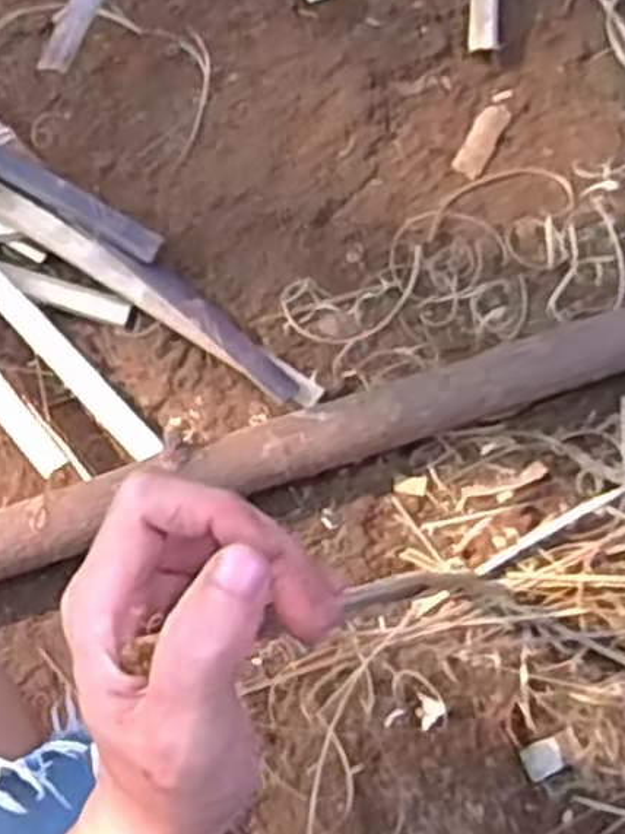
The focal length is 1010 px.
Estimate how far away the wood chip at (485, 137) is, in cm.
104.0
